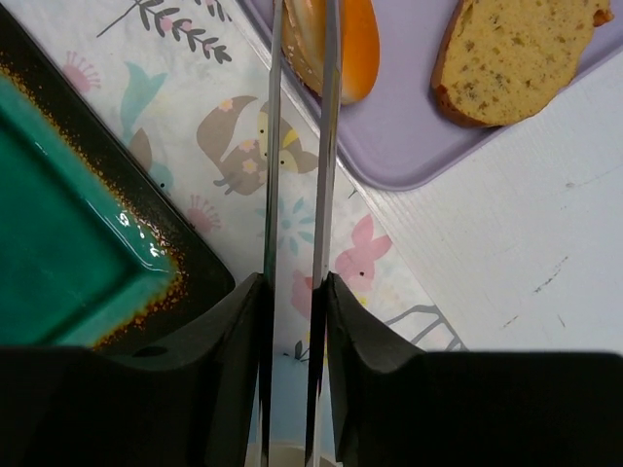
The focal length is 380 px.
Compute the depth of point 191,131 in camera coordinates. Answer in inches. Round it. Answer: 9 inches
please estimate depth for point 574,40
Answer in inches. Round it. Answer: 8 inches
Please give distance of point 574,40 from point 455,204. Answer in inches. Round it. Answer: 4 inches
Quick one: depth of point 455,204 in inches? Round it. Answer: 10 inches
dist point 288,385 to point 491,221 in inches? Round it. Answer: 7 inches
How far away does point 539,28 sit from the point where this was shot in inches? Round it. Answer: 8 inches
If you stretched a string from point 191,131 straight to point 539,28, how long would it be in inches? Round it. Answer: 8 inches
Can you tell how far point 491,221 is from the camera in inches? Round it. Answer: 10 inches
